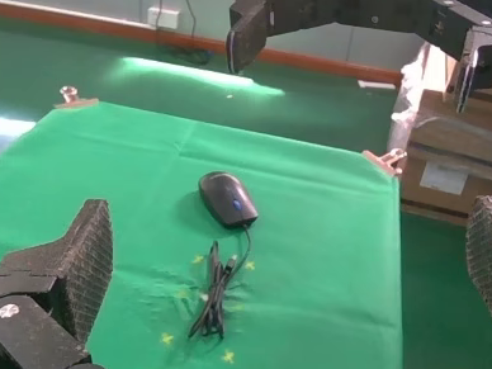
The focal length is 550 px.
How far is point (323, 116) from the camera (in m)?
2.630
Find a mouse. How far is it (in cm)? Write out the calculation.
Position in the image: (230, 197)
Edge pixels: (209, 212), (245, 188)
Span in pixels = √((245 − 209)² + (212 − 188)²) = 43 px
Actual span ≈ 5.9 cm
Distance from the camera = focal length × actual span / span in pixels = 550 × 5.9 / 43 = 75.5 cm
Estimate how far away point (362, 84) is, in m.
2.965
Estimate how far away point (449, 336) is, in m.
1.590
